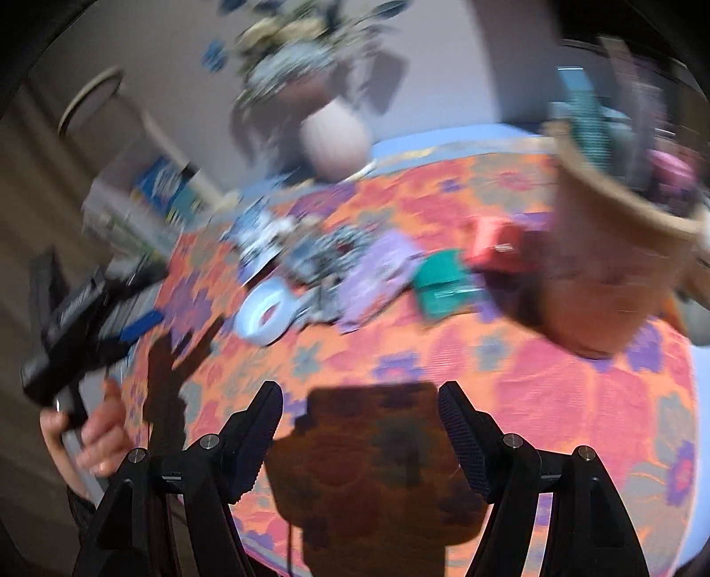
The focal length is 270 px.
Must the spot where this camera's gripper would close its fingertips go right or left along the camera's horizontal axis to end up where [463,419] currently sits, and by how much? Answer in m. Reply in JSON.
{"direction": "right", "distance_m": 0.036}

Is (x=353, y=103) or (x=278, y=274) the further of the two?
(x=353, y=103)

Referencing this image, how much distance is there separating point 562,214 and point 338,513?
21.7 cm

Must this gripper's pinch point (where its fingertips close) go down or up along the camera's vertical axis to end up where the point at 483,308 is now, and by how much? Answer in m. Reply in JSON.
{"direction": "up", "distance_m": 0.041}

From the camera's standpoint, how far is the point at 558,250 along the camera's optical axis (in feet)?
0.363

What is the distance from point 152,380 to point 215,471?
1.224 ft

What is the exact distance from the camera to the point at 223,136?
0.438m

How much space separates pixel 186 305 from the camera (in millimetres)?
370

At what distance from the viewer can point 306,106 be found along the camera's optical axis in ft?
0.885

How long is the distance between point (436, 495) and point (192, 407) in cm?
26.1

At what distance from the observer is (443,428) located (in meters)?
0.155

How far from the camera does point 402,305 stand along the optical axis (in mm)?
215

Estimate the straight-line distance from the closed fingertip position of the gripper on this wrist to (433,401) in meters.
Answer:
0.064

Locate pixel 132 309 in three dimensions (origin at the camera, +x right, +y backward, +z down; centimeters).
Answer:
(-51.1, -46.3, -1.3)

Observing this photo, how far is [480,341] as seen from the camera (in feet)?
0.569

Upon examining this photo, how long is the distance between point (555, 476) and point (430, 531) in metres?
0.107

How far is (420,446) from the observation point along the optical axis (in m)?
0.155

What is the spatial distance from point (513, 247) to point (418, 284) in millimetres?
78

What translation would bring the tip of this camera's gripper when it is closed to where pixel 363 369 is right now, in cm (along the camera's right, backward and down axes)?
(0.3, -7.1, 0.4)

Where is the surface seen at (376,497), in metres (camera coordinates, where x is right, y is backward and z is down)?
(0.012, -0.147, 0.116)

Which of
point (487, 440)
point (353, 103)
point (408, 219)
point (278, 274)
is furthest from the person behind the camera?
point (353, 103)

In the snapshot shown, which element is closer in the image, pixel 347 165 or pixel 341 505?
pixel 341 505

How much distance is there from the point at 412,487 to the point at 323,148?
1.215 feet

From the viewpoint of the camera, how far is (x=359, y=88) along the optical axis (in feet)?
1.088

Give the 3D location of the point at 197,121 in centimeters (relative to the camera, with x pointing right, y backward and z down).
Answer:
(-33.9, -39.6, -40.9)

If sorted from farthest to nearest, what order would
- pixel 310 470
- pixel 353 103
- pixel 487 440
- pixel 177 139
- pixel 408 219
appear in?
pixel 177 139 → pixel 353 103 → pixel 408 219 → pixel 310 470 → pixel 487 440

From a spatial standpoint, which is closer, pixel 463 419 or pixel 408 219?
pixel 463 419
